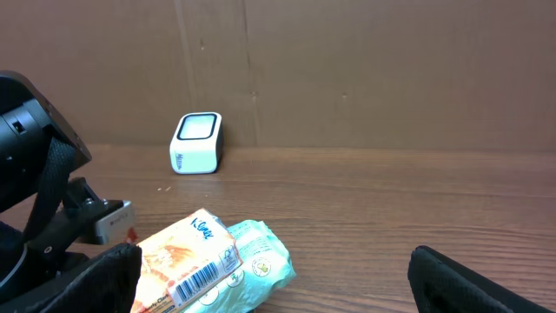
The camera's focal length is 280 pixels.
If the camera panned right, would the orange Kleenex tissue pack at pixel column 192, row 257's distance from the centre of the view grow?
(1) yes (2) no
(1) yes
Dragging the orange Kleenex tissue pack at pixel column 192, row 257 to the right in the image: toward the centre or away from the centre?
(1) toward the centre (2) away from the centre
(1) toward the centre
